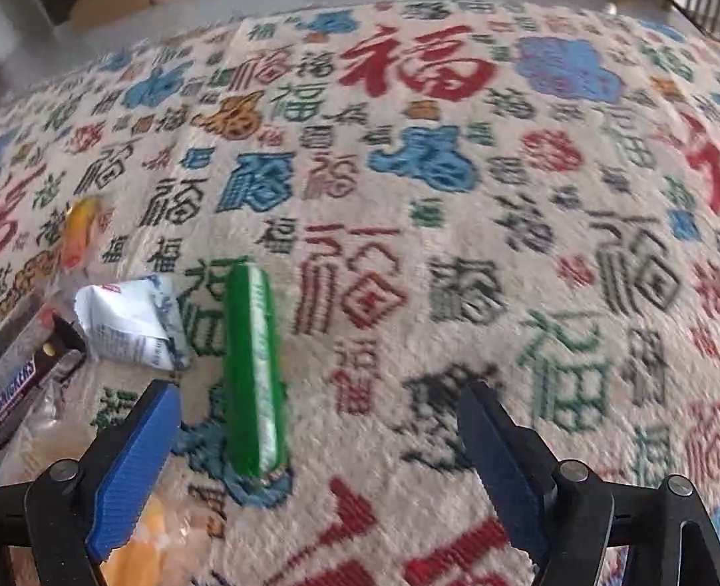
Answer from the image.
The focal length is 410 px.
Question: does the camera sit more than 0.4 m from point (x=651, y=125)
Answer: no

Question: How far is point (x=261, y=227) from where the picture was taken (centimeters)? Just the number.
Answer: 21.3

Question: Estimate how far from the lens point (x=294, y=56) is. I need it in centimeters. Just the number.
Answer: 29.6

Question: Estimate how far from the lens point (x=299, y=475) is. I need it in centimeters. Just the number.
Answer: 15.4

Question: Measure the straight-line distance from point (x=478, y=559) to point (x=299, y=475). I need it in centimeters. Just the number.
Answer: 8.0

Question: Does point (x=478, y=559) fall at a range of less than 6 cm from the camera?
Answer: no

